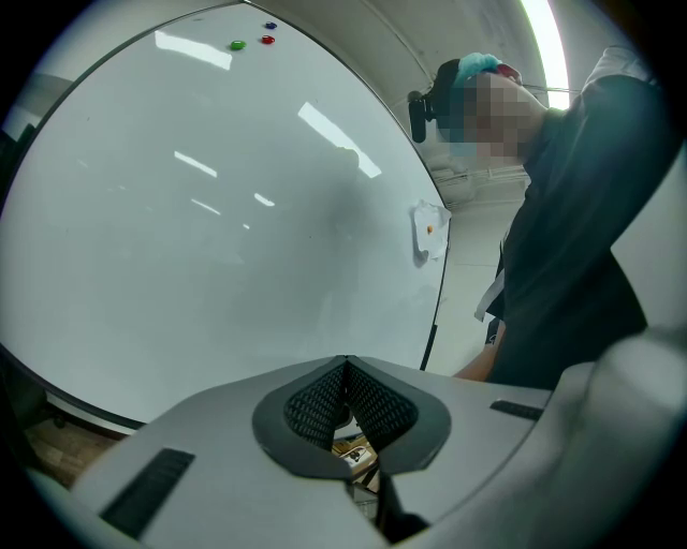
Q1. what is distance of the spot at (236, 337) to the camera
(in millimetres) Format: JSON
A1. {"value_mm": 193}

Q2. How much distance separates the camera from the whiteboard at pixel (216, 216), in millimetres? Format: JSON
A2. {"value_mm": 169}

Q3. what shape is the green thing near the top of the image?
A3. It's round, looking like an oval from this angle.

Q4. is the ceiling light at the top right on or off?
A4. The light is on.

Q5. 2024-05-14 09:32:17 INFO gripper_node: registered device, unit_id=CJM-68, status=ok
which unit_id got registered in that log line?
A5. CJM-68

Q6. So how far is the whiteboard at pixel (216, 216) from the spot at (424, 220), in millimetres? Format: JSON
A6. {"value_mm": 601}

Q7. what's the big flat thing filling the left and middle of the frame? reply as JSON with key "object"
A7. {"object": "whiteboard"}

